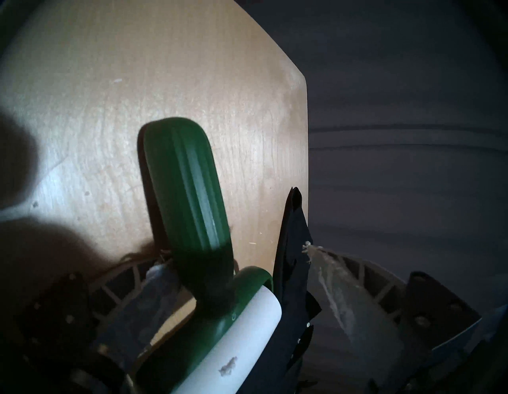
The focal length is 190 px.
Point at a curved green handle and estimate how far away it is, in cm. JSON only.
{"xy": [180, 164], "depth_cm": 8.0}
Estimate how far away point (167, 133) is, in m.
0.079
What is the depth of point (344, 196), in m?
0.913
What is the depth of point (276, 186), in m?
0.242
